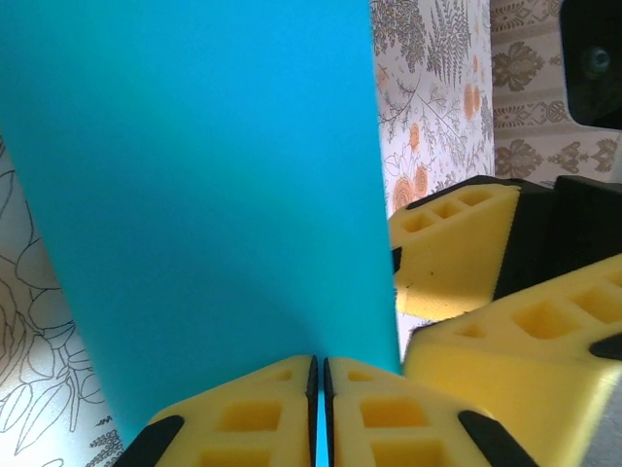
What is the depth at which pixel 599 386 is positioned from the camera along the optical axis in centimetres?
6.9

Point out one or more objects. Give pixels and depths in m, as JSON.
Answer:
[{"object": "sheet", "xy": [215, 185], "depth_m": 0.079}]

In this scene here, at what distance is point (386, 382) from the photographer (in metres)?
0.074

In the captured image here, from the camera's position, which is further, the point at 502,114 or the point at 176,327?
the point at 502,114

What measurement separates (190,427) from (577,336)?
7.5 centimetres

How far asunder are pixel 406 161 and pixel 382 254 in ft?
0.708

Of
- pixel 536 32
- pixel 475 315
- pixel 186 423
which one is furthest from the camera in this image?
pixel 536 32

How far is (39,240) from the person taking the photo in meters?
0.096

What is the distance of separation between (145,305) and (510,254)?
12.2 centimetres

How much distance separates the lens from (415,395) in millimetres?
69

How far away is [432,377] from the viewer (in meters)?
0.086

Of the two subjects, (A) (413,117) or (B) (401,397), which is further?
(A) (413,117)

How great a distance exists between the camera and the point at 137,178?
77mm

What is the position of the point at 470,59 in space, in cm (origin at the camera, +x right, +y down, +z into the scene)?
(17.9, -19.9, 43.0)

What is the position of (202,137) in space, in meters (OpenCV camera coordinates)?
(-0.023, -0.020, 0.077)

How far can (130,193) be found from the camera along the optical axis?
77 mm

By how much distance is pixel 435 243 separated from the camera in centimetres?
12.6
